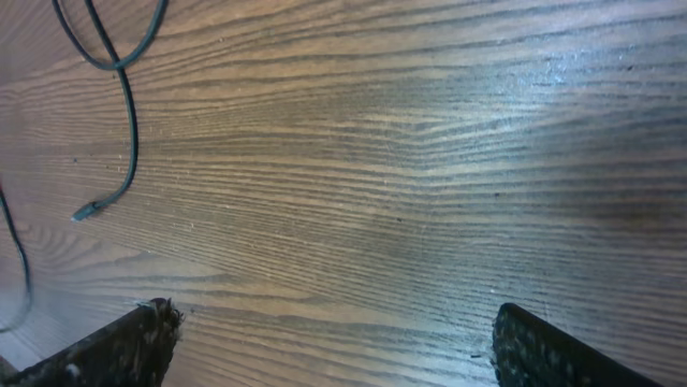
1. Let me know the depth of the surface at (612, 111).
roughly 11.3 centimetres
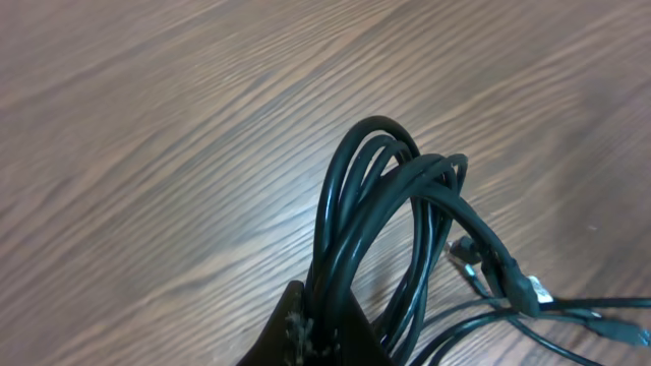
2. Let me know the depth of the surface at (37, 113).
roughly 28.5 centimetres
